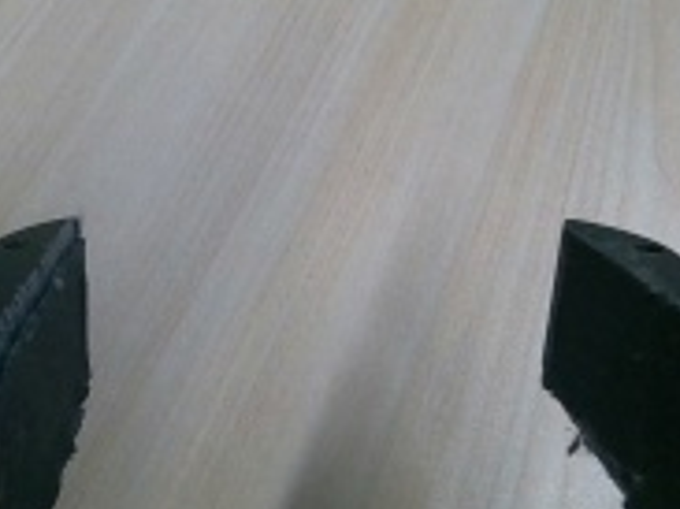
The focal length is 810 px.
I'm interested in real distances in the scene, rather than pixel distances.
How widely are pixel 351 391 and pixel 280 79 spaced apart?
0.069 m

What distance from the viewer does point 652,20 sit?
18.8cm

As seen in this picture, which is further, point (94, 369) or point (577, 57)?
point (577, 57)

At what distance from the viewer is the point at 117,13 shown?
0.176 meters

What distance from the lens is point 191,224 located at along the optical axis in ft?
0.513

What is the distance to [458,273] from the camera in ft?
0.516

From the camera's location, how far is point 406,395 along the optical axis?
0.480 feet

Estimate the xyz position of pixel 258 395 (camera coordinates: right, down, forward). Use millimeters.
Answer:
(-15, 25, 144)

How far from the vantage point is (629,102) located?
178 millimetres

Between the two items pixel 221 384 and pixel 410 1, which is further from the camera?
pixel 410 1

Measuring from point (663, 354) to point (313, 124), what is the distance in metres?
0.103

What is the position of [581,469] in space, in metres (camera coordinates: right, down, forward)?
(0.041, 0.037, 0.144)

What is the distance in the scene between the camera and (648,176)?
17.0cm

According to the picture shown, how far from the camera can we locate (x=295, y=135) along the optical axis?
167 millimetres

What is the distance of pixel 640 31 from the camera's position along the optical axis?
186 mm

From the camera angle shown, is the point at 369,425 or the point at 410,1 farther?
the point at 410,1

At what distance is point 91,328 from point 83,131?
0.143ft

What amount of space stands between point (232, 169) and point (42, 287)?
3.22 inches

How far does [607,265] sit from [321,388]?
0.072m

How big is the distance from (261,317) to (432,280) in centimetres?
3.3

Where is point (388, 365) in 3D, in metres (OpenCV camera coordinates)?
(0.008, 0.020, 0.148)
